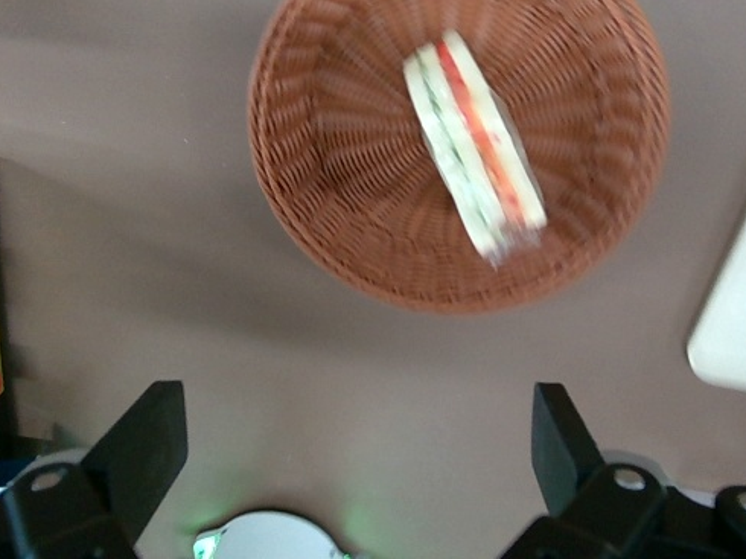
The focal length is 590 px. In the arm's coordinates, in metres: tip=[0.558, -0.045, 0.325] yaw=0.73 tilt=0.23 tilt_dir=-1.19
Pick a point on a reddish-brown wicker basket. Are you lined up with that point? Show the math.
Reddish-brown wicker basket: pixel (561, 40)
Going straight down, the gripper lands at: (421, 118)
Error right in the image ~ 0.100 m
Error up in the image ~ 0.058 m
Image right, in the arm's axes = (cos(yaw), sin(yaw)) = (cos(0.73), sin(0.73)) = (0.745, 0.667)
Image up, in the arm's axes = (-sin(yaw), cos(yaw)) = (-0.667, 0.745)
Move = error right * image right + error up * image up = 0.100 * (0.745, 0.667) + 0.058 * (-0.667, 0.745) = (0.036, 0.110) m
New position = tip + move = (0.558, -0.045) + (0.036, 0.110) = (0.594, 0.065) m
Length of the move = sqrt(0.036**2 + 0.110**2) = 0.116 m
Lined up (within 0.02 m)? 0.116 >= 0.02, so no
